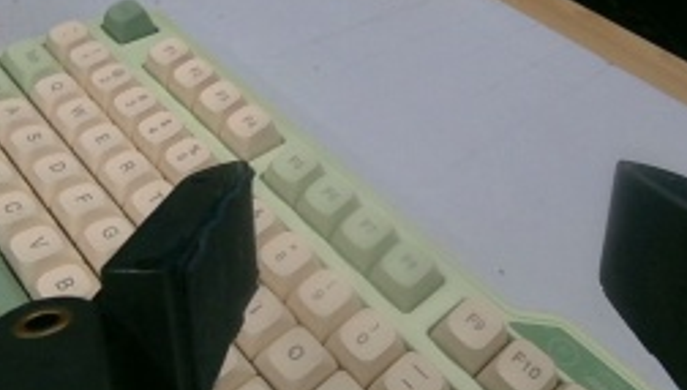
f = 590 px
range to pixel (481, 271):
24.1 cm
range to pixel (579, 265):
24.9 cm
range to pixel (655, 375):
21.6 cm
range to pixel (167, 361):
7.0 cm
